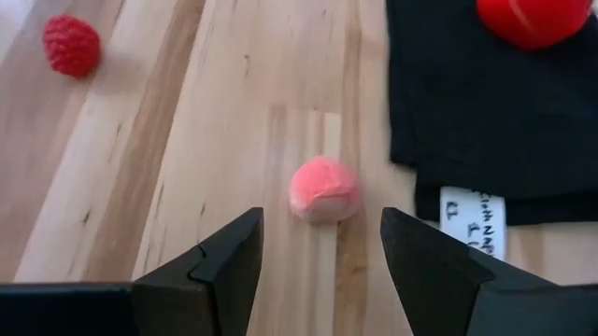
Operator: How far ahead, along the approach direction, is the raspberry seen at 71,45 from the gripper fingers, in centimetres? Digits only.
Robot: 5.7
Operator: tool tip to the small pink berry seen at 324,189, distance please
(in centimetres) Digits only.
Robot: 1.8
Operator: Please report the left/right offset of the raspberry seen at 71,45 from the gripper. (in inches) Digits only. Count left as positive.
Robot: +4.7
